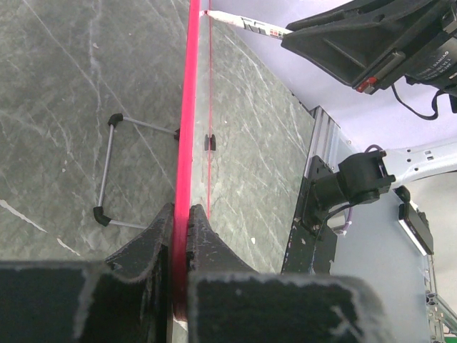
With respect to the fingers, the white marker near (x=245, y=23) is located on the right.
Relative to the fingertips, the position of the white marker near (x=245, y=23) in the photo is higher.
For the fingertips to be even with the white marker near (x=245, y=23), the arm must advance 0.210 m.
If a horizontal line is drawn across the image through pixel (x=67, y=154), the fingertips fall below it.
